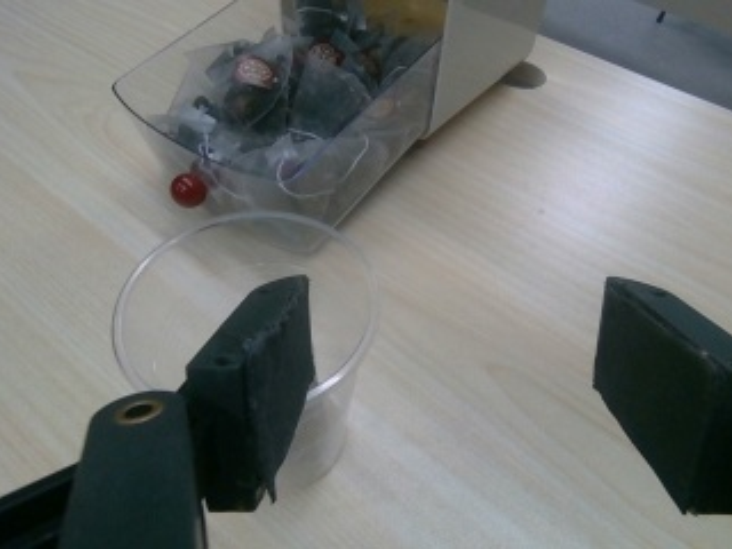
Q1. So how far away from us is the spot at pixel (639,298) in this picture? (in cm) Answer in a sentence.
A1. The distance between the camera and the spot at pixel (639,298) comes out to 8.5 centimeters.

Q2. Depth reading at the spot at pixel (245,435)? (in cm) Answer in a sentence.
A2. The spot at pixel (245,435) appears at a camera distance of 7.1 centimeters.

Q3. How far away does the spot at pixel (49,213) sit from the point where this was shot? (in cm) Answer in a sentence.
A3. The spot at pixel (49,213) is at a depth of 29.0 centimeters.

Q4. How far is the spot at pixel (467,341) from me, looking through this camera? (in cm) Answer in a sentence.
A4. The range from the camera to the spot at pixel (467,341) is 24.3 centimeters.

